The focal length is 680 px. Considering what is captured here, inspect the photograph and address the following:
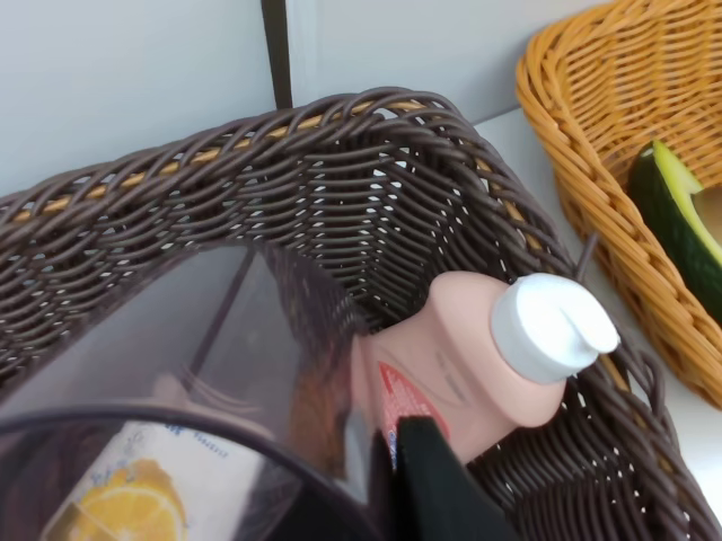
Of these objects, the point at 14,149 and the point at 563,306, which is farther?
the point at 14,149

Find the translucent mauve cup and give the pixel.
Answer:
[148, 373]

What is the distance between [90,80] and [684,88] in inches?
13.19

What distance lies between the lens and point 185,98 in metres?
0.33

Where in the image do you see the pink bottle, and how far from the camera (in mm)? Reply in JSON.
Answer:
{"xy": [474, 361], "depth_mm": 219}

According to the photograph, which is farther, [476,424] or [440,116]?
[440,116]

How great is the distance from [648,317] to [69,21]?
0.895 feet

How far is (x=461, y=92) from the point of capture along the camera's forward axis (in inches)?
15.32

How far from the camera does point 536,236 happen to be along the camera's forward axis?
254 mm

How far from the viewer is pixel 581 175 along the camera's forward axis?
0.30m

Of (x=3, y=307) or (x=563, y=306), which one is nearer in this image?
(x=563, y=306)

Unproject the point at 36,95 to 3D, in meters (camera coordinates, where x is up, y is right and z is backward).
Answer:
(0.074, -0.139, -0.296)

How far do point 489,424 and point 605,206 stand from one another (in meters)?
0.12

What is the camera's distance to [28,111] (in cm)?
30.0

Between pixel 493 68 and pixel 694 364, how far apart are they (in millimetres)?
196

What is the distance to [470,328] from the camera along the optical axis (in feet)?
0.72

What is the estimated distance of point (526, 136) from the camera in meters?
0.41

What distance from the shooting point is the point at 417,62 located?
356mm

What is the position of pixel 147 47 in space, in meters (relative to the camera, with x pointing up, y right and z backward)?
(0.095, -0.092, -0.298)
